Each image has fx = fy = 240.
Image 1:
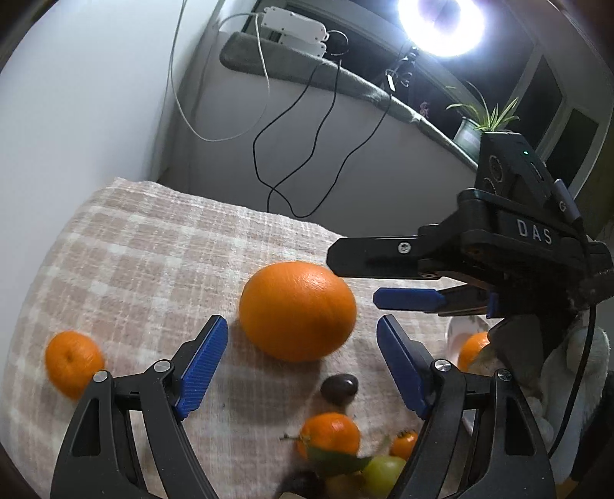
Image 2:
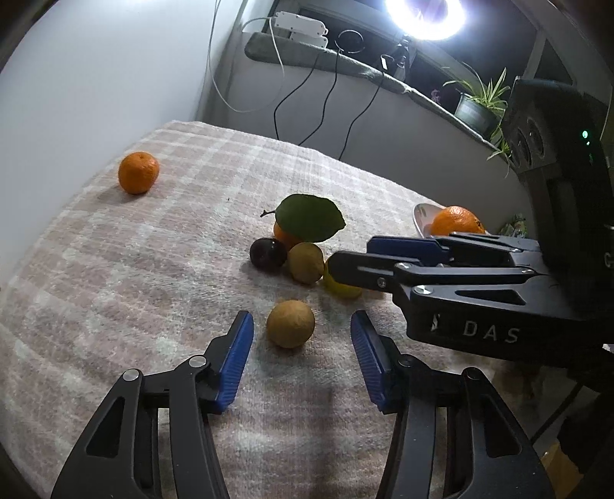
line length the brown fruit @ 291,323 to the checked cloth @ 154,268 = 9.2 cm
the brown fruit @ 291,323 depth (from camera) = 11.5 cm
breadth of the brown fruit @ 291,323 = 2.6 cm
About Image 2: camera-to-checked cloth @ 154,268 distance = 12.7 cm
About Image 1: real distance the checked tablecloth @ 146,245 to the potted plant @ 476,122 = 84.7 cm
